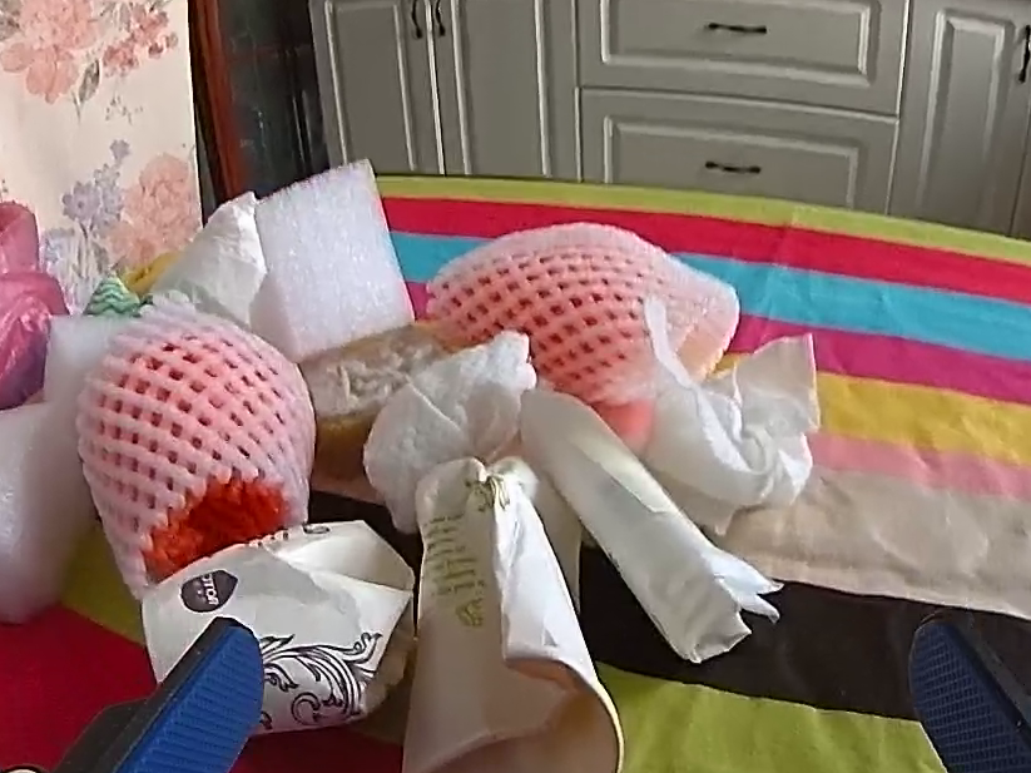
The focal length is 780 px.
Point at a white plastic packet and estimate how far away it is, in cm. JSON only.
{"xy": [678, 574], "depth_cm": 19.4}
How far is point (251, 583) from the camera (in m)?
0.177
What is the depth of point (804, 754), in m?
0.184
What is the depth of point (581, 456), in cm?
22.0
